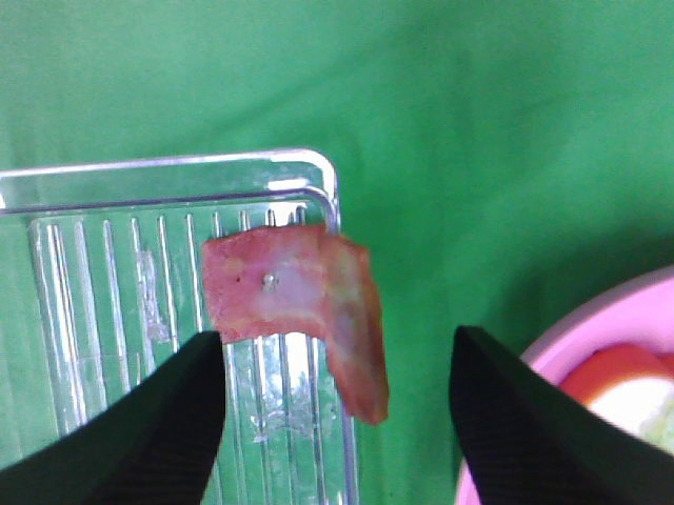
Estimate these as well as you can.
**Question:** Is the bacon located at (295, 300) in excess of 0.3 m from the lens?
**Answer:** no

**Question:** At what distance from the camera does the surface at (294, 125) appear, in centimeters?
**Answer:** 19.6 cm

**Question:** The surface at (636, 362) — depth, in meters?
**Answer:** 0.187 m

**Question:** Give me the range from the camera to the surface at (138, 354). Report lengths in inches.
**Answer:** 8.4 in

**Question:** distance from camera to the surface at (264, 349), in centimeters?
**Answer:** 21.0 cm

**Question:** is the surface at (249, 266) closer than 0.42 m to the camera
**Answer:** yes

